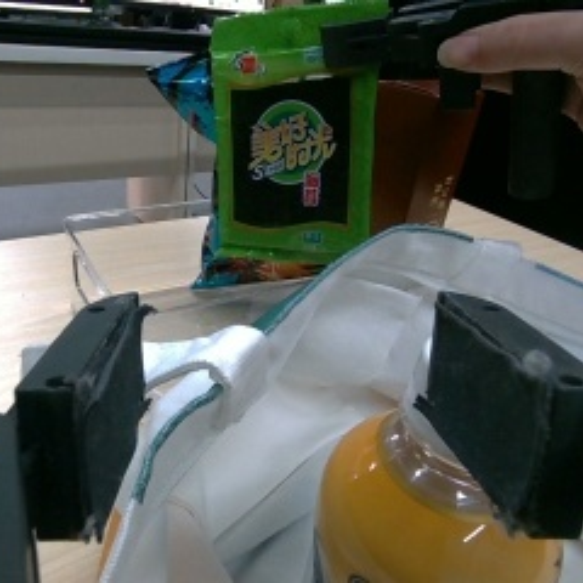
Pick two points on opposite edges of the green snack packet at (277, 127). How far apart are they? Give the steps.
Physical size ~ 9.9 cm
Endpoints: (218, 123), (373, 134)
Apparent size = sqrt((373 - 218)**2 + (134 - 123)**2) = 155 px
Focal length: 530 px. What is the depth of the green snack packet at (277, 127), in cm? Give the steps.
Depth = focal length * physical size / apparent size = 530 * 9.9 / 155 = 33.9 cm
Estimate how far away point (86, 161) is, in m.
1.636
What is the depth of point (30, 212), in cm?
222.2
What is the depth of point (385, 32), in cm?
28.6
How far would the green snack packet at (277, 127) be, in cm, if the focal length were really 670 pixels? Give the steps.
Depth = focal length * physical size / apparent size = 670 * 9.9 / 155 = 42.8 cm
